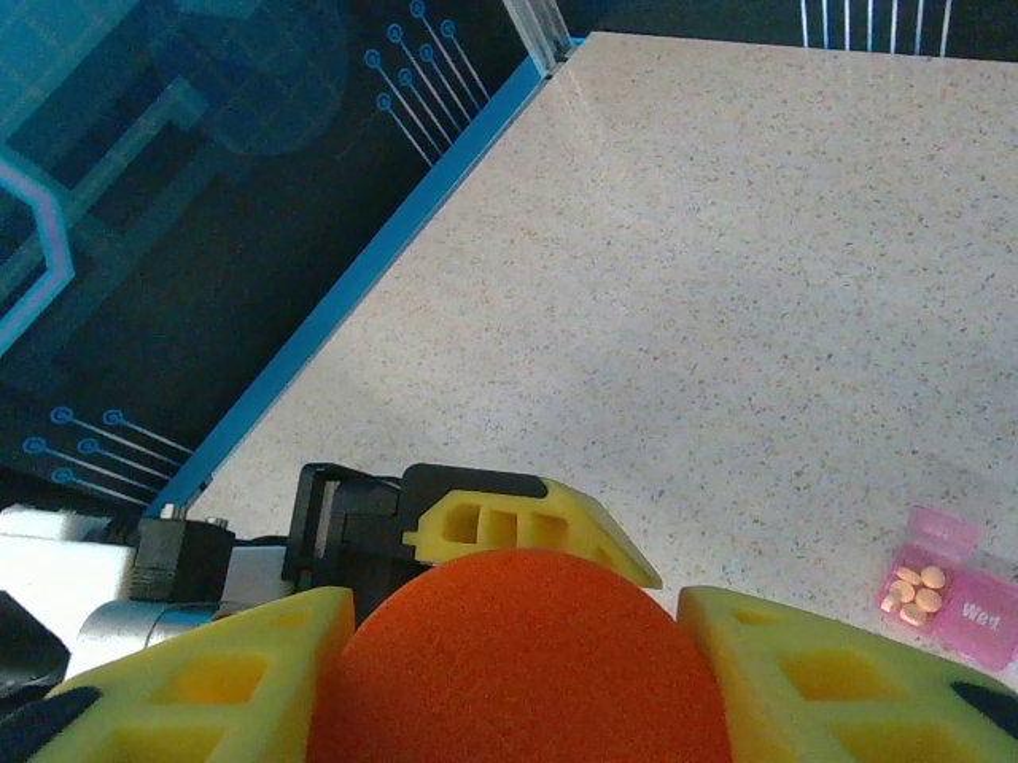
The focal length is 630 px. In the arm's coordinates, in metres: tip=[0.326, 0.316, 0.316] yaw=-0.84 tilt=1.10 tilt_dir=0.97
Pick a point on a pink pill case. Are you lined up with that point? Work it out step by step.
Pink pill case: pixel (950, 593)
Going straight down, the gripper lands at: (520, 619)
Offset right in the picture ≈ 0.101 m
Offset up in the picture ≈ 0.059 m
Picture right, in the arm's axes = (cos(yaw), sin(yaw)) = (cos(-0.84), sin(-0.84)) = (0.667, -0.745)
Picture up, in the arm's axes = (-sin(yaw), cos(yaw)) = (0.745, 0.667)
Move = offset right × picture right + offset up × picture up = 0.101 × (0.667, -0.745) + 0.059 × (0.745, 0.667) = (0.111, -0.036) m
New position = tip + move = (0.326, 0.316) + (0.111, -0.036) = (0.437, 0.280) m
Distance to move = √(0.111² + (-0.036)²) = 0.117 m
Lined up (within 0.02 m)? 0.117 ≥ 0.02, so no
